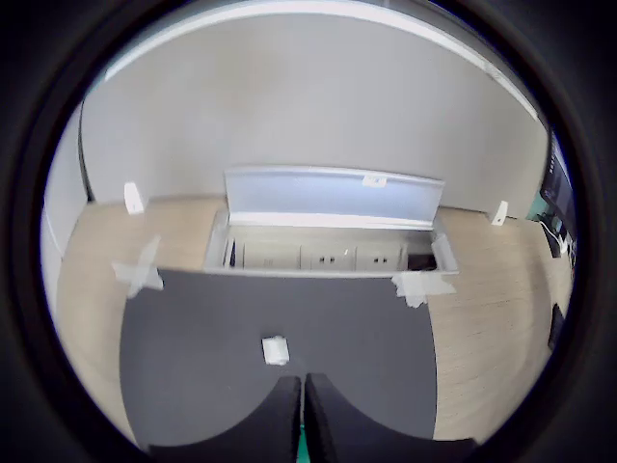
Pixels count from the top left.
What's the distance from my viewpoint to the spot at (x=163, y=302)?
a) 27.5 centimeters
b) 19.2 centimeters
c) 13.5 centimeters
a
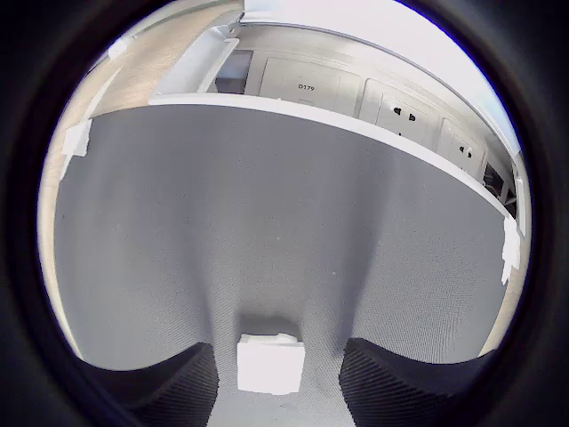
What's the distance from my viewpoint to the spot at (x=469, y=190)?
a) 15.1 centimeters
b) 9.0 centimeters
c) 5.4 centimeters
b
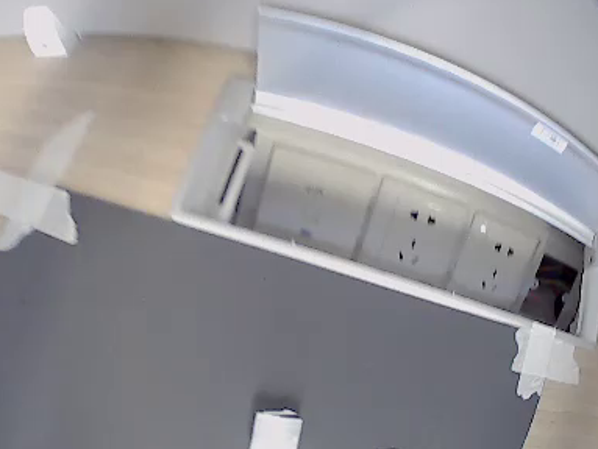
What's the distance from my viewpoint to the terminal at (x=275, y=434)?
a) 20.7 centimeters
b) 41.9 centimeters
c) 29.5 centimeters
a
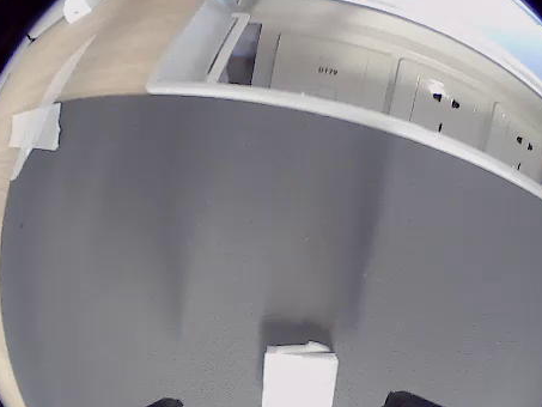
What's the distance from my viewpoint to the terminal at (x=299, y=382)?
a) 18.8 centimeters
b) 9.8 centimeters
b
